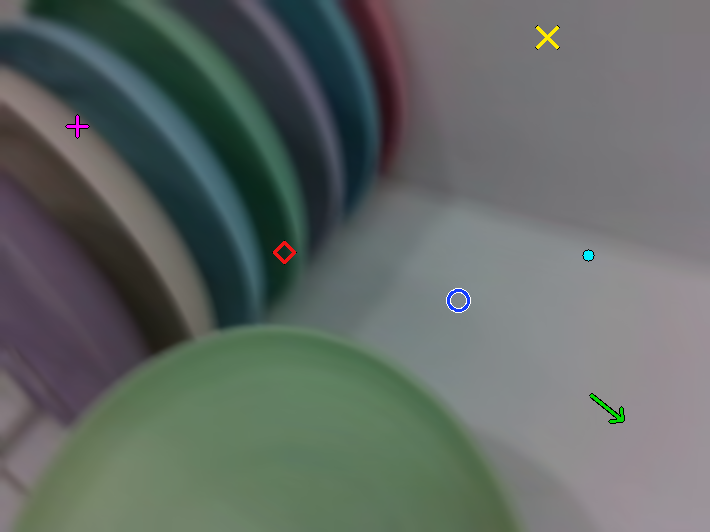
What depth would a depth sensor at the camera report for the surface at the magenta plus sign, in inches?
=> 10.5 inches
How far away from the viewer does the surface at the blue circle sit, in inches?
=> 16.1 inches
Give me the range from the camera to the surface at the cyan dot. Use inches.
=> 16.5 inches
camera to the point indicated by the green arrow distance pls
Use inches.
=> 13.5 inches
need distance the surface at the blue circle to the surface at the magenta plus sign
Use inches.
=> 9.2 inches
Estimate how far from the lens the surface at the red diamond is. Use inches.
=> 13.2 inches
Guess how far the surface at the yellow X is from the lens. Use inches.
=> 12.9 inches
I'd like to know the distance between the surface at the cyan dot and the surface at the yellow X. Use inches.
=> 5.8 inches
